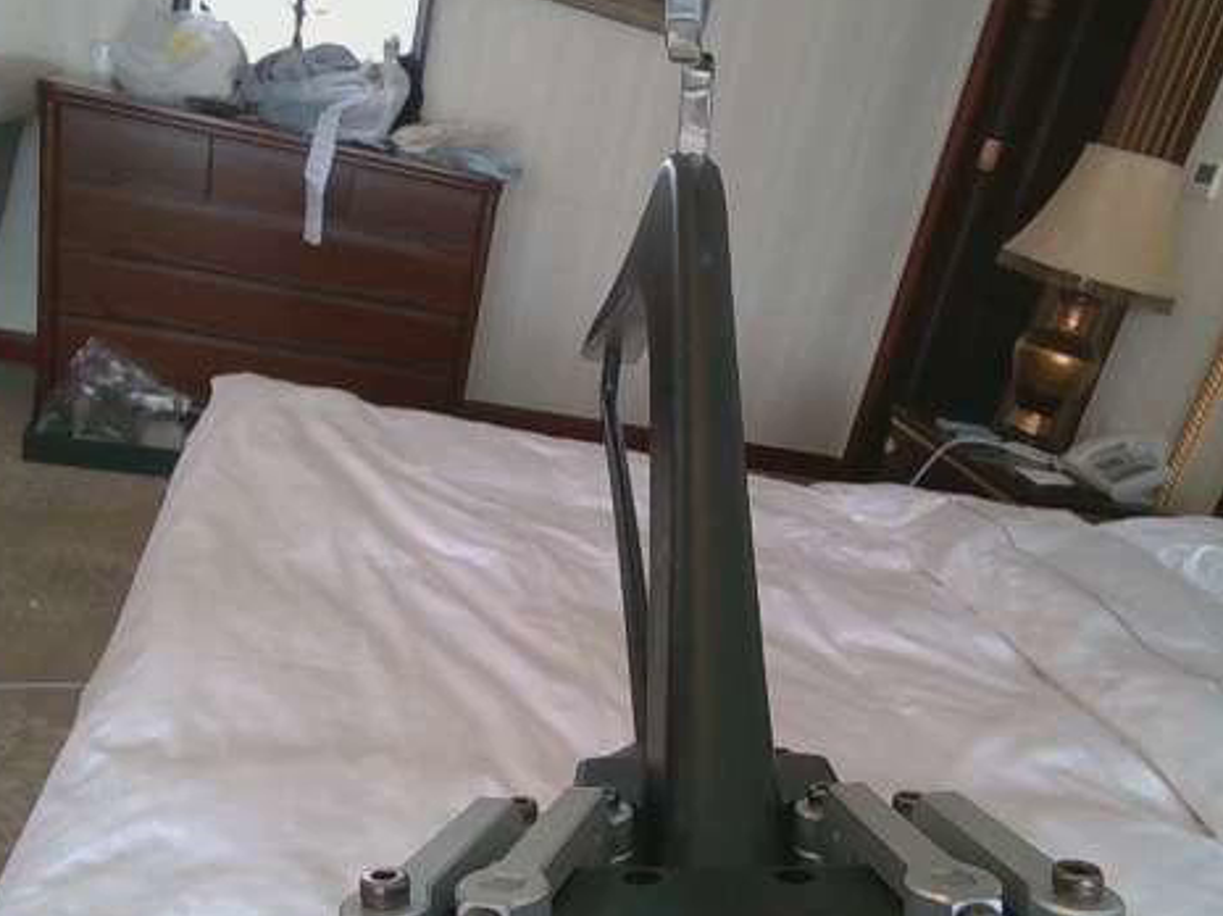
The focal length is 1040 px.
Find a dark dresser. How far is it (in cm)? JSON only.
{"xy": [177, 261], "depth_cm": 278.0}
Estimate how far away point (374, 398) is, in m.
3.055
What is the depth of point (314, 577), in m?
1.080
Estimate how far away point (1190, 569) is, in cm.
190.4
